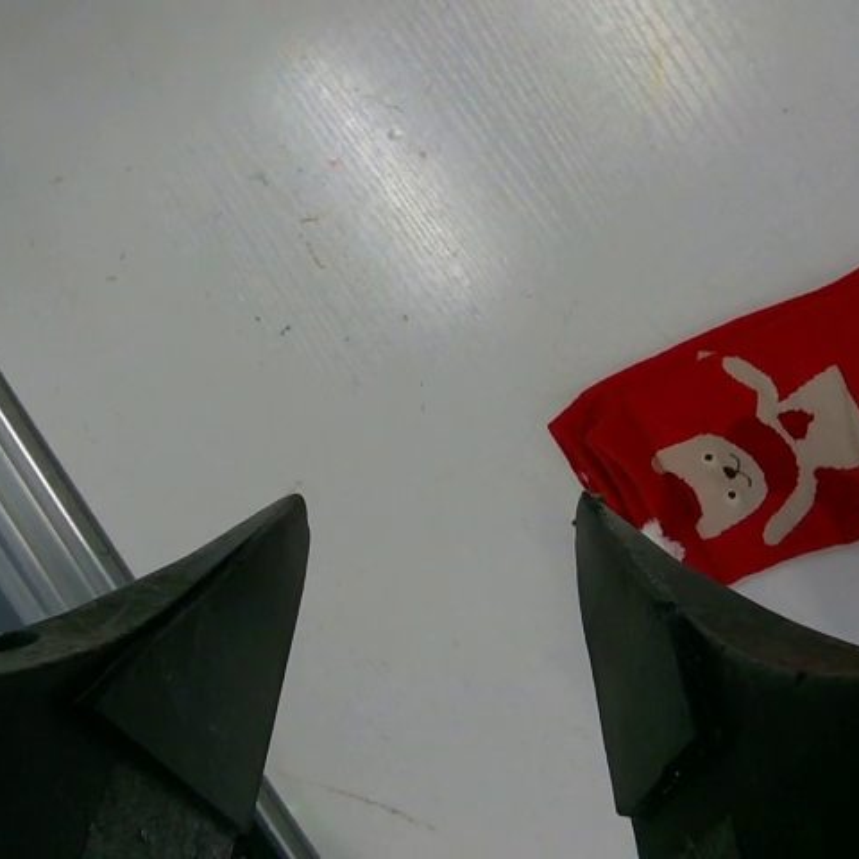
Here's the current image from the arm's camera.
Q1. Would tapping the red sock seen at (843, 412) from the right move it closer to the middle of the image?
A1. yes

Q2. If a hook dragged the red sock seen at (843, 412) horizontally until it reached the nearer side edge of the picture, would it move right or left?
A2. right

